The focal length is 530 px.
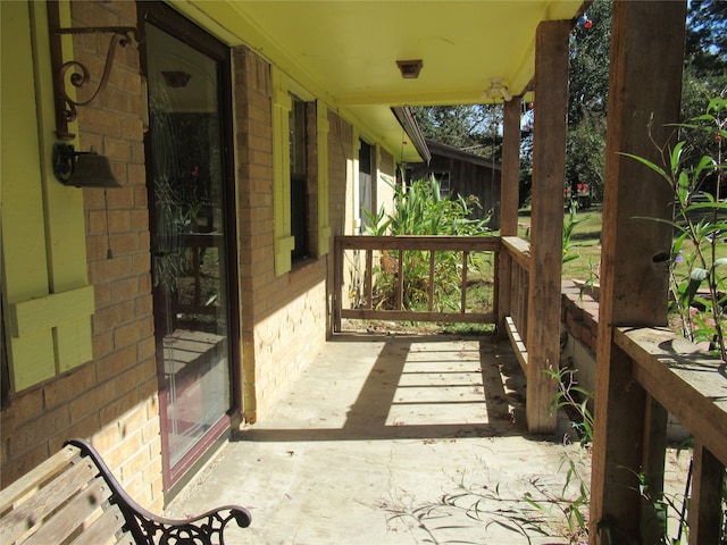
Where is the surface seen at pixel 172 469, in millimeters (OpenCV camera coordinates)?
(-893, 919, 2467)

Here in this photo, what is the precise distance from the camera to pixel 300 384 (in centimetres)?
412

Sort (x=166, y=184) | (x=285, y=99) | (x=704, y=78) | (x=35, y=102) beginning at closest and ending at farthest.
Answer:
(x=35, y=102) < (x=166, y=184) < (x=285, y=99) < (x=704, y=78)

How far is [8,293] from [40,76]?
63cm

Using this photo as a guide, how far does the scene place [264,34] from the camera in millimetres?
3242

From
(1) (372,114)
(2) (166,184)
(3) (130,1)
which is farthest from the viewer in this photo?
(1) (372,114)

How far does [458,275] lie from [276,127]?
4.35 m

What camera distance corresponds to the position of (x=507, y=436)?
10.6 feet

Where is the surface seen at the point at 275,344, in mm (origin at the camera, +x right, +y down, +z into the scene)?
(-614, 503, 3688)

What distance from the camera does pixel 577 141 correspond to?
68.5ft

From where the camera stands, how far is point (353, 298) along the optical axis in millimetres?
6473

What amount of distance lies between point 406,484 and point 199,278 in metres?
1.50

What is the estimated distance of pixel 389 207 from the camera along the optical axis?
420 inches

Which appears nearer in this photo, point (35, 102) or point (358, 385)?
point (35, 102)

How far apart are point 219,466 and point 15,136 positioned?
1993 mm

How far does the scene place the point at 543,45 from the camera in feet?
9.97

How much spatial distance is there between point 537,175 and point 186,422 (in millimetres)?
2386

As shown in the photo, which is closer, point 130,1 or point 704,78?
point 130,1

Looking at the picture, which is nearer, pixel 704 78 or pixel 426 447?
pixel 426 447

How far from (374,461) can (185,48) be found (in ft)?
7.78

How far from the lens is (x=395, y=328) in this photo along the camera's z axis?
6.03 metres

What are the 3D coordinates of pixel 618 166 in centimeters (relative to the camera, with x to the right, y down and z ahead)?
(71, -30, 148)

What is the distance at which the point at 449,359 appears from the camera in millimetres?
4867
